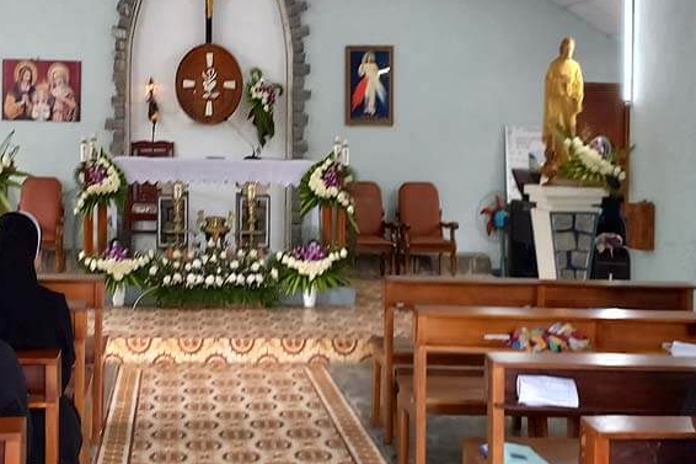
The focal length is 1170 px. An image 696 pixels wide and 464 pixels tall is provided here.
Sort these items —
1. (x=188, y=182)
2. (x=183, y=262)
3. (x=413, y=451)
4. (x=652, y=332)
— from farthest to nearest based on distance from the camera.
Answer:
1. (x=188, y=182)
2. (x=183, y=262)
3. (x=413, y=451)
4. (x=652, y=332)

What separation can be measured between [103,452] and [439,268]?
22.7 feet

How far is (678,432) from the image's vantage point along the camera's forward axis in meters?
2.71

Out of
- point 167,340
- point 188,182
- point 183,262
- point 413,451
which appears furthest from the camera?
point 188,182

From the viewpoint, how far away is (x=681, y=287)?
19.2 feet

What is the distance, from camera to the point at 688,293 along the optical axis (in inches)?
232

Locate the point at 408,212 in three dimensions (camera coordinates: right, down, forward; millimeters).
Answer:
(617, -203, 12111)

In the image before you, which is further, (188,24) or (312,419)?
(188,24)

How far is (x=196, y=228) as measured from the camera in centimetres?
1195

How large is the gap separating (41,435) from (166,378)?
3.47 metres

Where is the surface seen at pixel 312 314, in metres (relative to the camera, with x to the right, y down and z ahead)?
(-0.27, 0.64, 9.03)

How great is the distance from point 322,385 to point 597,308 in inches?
79.4

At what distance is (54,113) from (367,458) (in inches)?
299

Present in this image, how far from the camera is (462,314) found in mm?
4727

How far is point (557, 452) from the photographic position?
4.23 metres

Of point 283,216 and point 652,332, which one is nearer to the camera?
point 652,332

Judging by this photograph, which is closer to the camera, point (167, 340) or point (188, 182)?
point (167, 340)

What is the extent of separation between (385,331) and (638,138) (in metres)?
4.14

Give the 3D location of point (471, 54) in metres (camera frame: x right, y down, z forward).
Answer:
(1.30, -1.88, 12.56)

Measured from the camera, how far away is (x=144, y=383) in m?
7.07

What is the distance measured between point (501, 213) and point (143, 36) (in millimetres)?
4188

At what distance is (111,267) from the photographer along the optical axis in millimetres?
9174

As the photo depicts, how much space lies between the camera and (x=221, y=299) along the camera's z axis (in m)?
9.25
